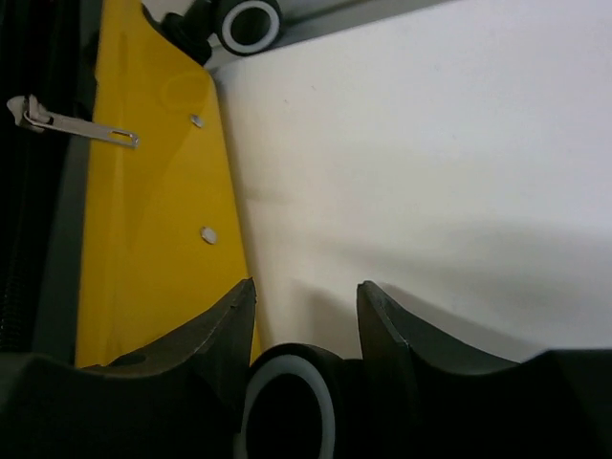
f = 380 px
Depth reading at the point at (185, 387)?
6.5 cm
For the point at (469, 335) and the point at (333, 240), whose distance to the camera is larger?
the point at (333, 240)
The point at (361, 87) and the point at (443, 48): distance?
4.5 cm
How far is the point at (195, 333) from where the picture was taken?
9.2 cm
